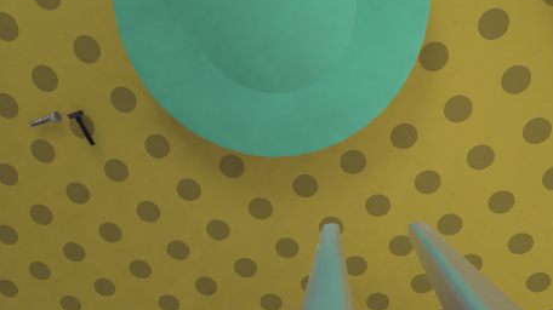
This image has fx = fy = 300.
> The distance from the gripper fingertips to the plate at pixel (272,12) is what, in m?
approximately 0.151 m
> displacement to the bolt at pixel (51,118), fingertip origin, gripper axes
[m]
0.215 m left, 0.017 m up and 0.117 m forward
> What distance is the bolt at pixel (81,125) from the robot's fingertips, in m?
approximately 0.227 m
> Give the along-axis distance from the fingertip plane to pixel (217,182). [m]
approximately 0.118 m
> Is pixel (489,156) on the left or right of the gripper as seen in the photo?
right
